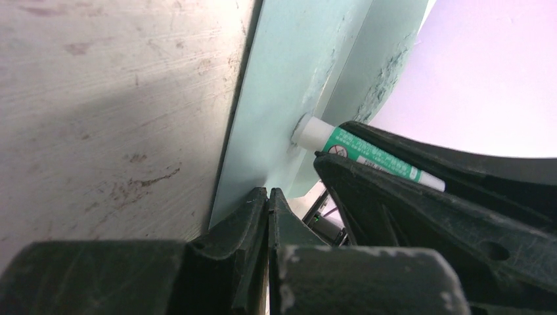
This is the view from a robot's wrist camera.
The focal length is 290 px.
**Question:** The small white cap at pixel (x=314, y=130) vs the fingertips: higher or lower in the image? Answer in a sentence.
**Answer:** In the image, the small white cap at pixel (x=314, y=130) appears higher than the fingertips.

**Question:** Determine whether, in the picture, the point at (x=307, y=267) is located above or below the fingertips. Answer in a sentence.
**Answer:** In the picture, the point at (x=307, y=267) is below the fingertips.

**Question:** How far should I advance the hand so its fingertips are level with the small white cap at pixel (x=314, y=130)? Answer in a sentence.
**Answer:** The gripper's remaining advance to be level with the small white cap at pixel (x=314, y=130) is 2.4 cm.

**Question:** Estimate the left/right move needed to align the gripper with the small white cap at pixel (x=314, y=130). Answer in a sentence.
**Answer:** The lateral offset of the small white cap at pixel (x=314, y=130) from the gripper fingertips is 2.4 cm right.

